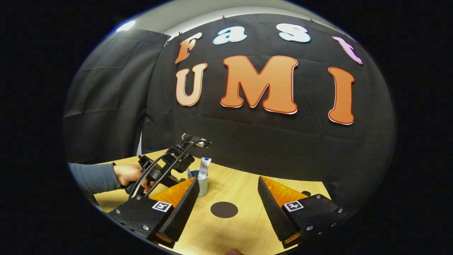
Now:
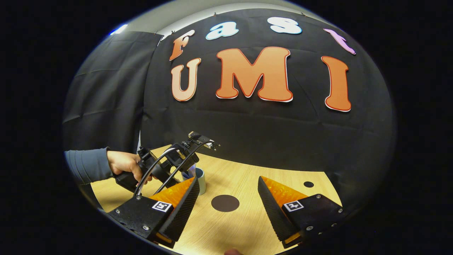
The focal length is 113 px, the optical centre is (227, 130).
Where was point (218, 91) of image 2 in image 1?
[223, 99]
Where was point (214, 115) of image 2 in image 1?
[218, 123]
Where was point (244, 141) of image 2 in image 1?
[246, 150]
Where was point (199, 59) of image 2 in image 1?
[205, 64]
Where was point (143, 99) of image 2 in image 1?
[147, 100]
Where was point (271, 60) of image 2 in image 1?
[278, 70]
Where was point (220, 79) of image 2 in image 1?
[226, 86]
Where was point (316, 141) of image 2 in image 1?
[316, 153]
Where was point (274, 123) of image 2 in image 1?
[277, 134]
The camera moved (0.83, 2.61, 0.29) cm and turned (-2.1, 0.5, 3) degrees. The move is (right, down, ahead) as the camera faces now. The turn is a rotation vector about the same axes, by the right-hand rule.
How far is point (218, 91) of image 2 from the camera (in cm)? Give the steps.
Match in image 1: (223, 99)
Lens distortion: too large to triangulate
Estimated depth ~ 53.1 cm
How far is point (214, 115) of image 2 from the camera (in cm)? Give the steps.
Match in image 1: (218, 123)
Lens distortion: small
With the camera's turn undone = (218, 123) rotated by (2.1, -0.5, -3) degrees = (217, 119)
Disparity in y = 119 - 115 = 4 px, too small to triangulate
Estimated depth ~ 58.8 cm
